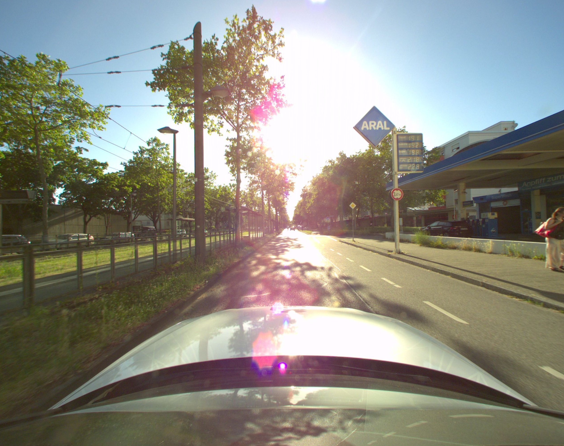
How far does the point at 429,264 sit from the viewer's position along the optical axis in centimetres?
753

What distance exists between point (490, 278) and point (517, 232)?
24649mm

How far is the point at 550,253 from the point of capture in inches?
232

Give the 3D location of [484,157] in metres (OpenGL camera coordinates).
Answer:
(10.46, 3.35, -11.05)

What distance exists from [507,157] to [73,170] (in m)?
44.2

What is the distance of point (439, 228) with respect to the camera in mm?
16395

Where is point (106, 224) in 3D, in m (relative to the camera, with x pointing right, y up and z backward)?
(-34.84, -0.22, -43.64)

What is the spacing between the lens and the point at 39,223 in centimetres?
3349

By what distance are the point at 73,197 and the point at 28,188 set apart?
5.07 meters

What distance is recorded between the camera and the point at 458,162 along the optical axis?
12499mm

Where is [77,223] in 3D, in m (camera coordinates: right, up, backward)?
(-36.93, -0.02, -39.77)

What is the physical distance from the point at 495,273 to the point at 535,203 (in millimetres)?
19604

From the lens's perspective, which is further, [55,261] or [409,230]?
[409,230]

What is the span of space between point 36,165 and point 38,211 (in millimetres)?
7055

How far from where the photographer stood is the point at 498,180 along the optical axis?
17886mm

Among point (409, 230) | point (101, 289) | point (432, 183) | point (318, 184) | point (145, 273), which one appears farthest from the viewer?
point (318, 184)

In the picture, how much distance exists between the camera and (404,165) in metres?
10.6

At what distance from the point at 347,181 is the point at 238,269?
110 feet

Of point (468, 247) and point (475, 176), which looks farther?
point (475, 176)

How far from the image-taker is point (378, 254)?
11438mm

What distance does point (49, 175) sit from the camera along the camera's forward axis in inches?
553

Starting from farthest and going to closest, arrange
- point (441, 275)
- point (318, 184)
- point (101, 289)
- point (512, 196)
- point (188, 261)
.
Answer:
point (318, 184) > point (512, 196) > point (188, 261) > point (441, 275) > point (101, 289)

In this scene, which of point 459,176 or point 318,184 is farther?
point 318,184
